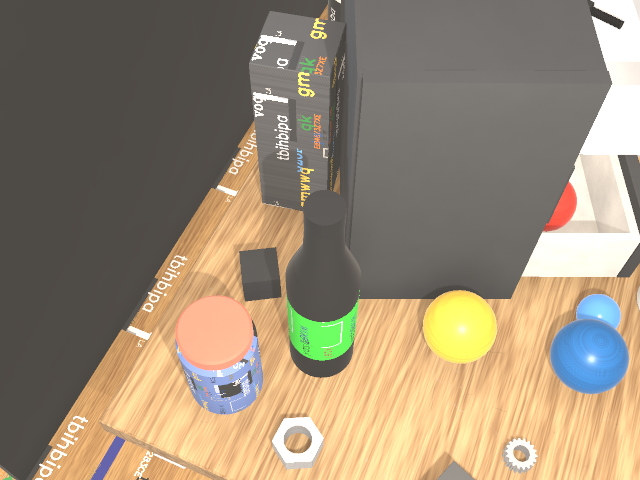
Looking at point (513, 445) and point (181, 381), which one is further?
point (181, 381)

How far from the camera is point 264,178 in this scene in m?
0.757

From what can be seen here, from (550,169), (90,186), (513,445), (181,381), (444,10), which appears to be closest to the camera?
(444,10)

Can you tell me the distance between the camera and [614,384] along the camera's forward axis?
647mm

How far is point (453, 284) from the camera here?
711 mm

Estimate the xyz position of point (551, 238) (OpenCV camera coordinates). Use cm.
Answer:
(21.1, -0.1, 68.2)

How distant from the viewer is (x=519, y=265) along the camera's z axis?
26.84 inches

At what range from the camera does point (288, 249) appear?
0.766m

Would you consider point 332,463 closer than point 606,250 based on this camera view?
Yes

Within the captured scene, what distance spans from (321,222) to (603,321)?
12.91 inches

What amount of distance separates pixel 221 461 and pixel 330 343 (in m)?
0.142

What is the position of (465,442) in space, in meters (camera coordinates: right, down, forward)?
(0.128, 0.179, 0.659)

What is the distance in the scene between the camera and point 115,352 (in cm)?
146.8

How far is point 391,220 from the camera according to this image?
0.620m

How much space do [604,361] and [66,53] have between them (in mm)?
788

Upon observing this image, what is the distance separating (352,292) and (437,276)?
0.147 meters

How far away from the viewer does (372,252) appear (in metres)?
0.662
